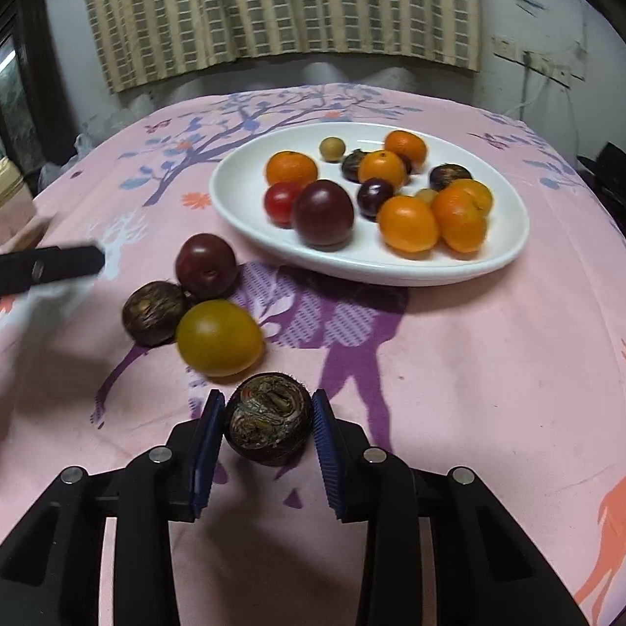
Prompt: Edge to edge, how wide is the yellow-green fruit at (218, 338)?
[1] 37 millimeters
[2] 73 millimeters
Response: [1]

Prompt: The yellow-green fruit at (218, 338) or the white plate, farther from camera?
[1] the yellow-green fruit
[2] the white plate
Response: [2]

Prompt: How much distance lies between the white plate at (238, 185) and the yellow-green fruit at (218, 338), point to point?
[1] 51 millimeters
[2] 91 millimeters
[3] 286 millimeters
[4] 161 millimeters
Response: [4]

